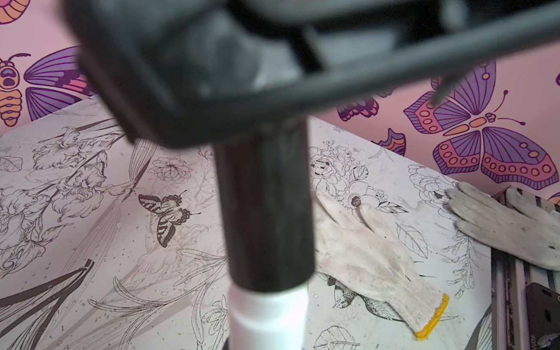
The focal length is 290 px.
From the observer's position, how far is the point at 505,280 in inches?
15.86

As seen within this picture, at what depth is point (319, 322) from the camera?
314mm

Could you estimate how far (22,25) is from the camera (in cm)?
40.8

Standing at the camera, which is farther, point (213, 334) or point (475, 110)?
point (475, 110)

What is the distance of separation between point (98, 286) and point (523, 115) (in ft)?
2.138

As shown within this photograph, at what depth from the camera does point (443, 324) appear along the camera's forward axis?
1.119ft

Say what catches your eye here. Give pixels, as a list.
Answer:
- pen [267, 328]
- black cap [267, 213]

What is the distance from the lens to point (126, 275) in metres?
0.308

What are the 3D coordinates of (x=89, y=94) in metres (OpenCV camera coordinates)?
(-0.366, -0.143, 0.537)

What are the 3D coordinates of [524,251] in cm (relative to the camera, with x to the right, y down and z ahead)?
(35.1, 10.4, 43.5)

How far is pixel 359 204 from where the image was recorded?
0.455m

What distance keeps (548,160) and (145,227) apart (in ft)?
2.104

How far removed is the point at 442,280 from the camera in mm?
384

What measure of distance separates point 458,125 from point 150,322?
56.9cm

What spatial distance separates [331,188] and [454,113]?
0.871ft

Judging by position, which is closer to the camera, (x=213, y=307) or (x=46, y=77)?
(x=213, y=307)

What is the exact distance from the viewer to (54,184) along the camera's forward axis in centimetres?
37.5

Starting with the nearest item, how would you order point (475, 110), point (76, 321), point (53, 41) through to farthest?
point (76, 321), point (53, 41), point (475, 110)
